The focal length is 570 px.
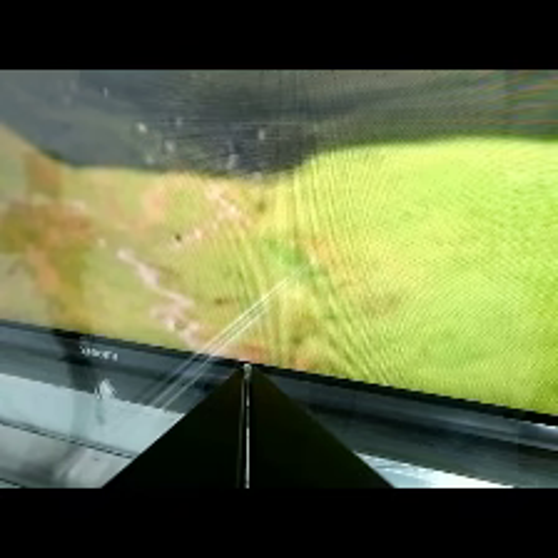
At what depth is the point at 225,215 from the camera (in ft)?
1.046

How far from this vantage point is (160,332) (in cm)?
36.7

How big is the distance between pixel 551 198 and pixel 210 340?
19.8 cm

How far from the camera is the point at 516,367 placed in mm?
283

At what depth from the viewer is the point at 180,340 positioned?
36.3 centimetres

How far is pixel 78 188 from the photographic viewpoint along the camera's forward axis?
35.4cm

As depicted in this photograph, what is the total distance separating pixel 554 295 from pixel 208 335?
0.188 meters

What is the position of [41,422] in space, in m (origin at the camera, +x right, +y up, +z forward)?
(-0.158, -0.088, 0.449)

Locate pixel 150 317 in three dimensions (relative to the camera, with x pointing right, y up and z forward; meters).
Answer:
(-0.059, -0.005, 0.366)

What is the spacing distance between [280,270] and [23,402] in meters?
0.252

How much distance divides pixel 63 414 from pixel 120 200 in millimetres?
182

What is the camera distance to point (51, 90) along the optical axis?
0.338m

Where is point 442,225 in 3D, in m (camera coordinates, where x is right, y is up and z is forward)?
(0.096, 0.041, 0.273)

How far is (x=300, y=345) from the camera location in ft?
1.078

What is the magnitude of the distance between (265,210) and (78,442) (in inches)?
9.66

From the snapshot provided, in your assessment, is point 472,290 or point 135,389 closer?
point 472,290

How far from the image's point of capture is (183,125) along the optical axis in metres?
0.311

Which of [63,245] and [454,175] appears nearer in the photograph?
[454,175]

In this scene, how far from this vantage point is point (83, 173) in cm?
34.9

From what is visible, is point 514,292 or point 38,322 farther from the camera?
point 38,322

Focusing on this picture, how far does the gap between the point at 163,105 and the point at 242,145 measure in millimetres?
51
